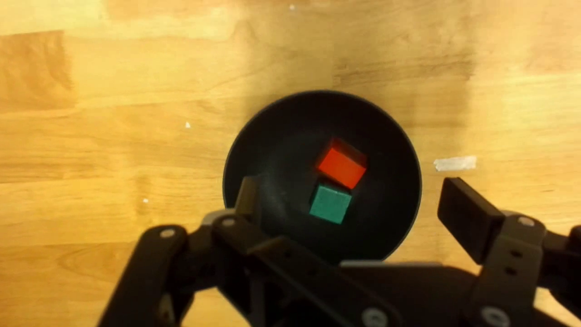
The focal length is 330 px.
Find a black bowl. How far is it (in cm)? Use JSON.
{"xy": [390, 181], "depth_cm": 32.5}
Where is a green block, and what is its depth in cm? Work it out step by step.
Location: (330, 203)
Edge pixels: (313, 198), (347, 210)
Size in pixels = √((347 − 313)² + (210 − 198)²) = 36 px
Real size ≈ 3.5 cm
Distance from the camera = focal length × real size / size in pixels = 330 × 3.5 / 36 = 32.1 cm
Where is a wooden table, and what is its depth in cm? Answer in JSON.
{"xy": [113, 150], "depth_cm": 36.0}
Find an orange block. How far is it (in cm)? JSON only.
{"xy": [342, 168], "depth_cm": 31.2}
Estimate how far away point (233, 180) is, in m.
0.301
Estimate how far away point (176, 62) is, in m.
0.335
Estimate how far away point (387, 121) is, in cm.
27.7
